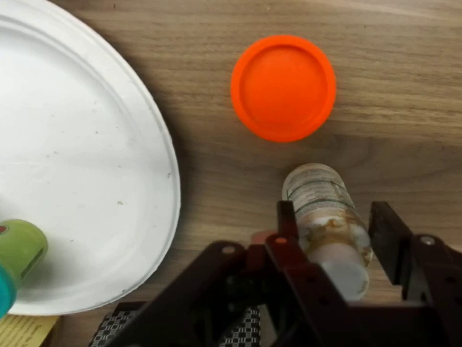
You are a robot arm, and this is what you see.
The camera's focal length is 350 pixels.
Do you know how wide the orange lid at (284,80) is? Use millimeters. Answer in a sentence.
To fit around the orange lid at (284,80), the fingers should spread 50 mm.

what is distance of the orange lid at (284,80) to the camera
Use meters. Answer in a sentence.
The estimated depth of the orange lid at (284,80) from the camera is 0.170 m.

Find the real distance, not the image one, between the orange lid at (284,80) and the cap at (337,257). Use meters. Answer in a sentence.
Between the orange lid at (284,80) and the cap at (337,257), the distance is 0.086 m.

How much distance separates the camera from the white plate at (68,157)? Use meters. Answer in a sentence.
Relative to the camera, the white plate at (68,157) sits at a depth of 0.233 m.

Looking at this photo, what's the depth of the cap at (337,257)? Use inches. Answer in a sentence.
Looking through the camera, the cap at (337,257) is about 5.6 in away.

